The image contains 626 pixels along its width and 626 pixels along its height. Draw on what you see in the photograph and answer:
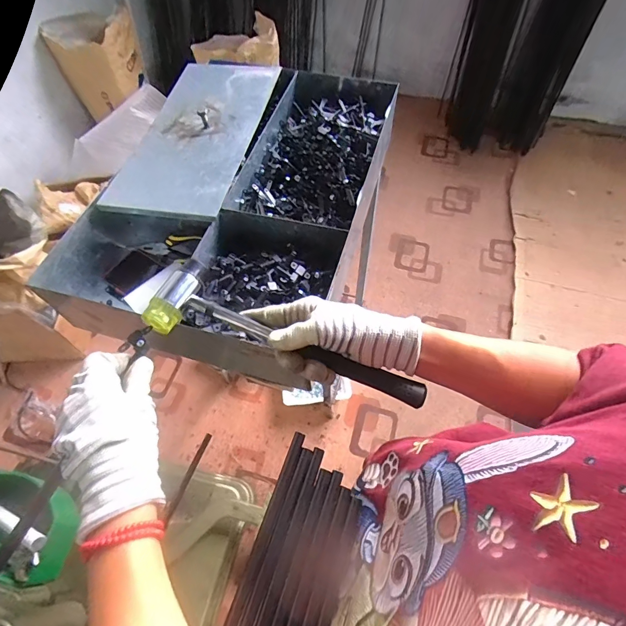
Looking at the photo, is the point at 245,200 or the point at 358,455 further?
the point at 358,455

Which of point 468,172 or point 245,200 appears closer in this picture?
point 245,200

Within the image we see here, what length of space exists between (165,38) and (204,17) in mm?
231

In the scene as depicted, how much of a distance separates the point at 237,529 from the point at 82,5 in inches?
85.13

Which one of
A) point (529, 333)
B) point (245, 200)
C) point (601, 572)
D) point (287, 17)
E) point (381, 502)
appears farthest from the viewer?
point (287, 17)

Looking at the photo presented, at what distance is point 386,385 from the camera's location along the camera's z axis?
13.88 inches

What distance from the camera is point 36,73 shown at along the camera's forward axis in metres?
1.54

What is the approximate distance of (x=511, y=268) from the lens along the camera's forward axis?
1.72 metres

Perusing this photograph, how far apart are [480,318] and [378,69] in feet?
5.79

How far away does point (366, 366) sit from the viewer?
355 mm

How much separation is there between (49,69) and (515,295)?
6.953 ft

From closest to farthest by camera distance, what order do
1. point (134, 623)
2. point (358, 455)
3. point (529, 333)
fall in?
1. point (134, 623)
2. point (358, 455)
3. point (529, 333)

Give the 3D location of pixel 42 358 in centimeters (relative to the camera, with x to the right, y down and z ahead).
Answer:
(-99.1, 16.7, 141.6)

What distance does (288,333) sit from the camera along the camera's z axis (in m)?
0.34

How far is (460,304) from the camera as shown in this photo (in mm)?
1565

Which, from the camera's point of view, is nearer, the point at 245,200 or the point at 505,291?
the point at 245,200

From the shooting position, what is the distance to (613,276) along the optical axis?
1656mm

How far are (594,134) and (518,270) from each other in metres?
1.19

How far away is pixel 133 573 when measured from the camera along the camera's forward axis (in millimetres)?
244

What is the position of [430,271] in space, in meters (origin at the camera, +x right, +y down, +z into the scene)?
(0.522, -0.182, 1.710)

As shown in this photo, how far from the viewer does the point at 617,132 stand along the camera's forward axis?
220.4 centimetres

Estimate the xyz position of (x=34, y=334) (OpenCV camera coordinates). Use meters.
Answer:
(-0.935, 0.071, 1.297)

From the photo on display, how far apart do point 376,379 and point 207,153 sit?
1.631 ft
